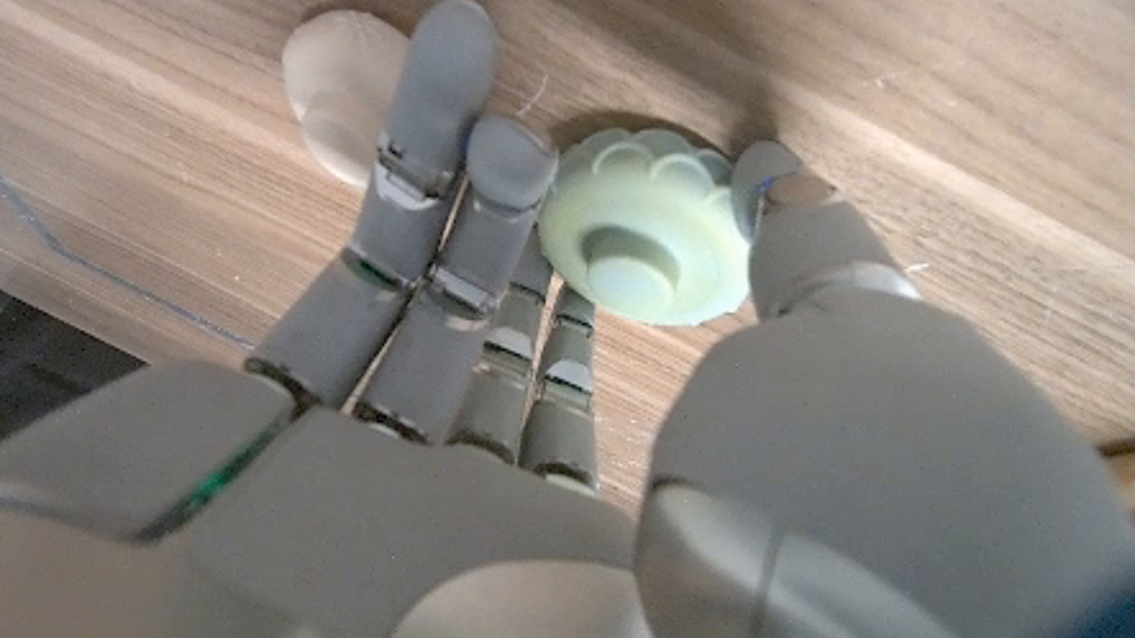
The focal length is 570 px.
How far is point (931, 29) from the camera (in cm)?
10.6
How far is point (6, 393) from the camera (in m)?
0.619
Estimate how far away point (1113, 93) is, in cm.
10.3
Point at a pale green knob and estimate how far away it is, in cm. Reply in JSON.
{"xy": [636, 224], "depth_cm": 13.7}
